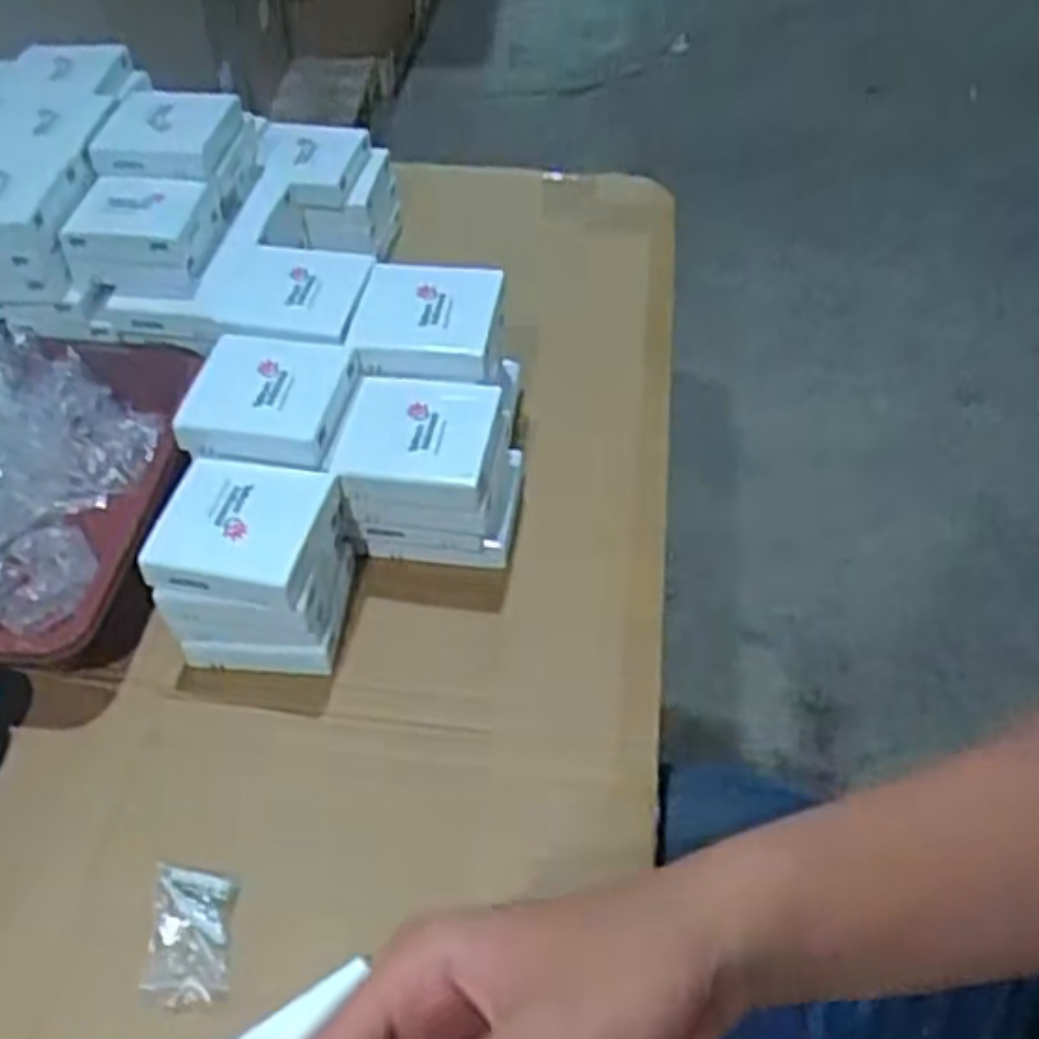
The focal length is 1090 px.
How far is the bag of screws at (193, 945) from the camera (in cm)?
51.0
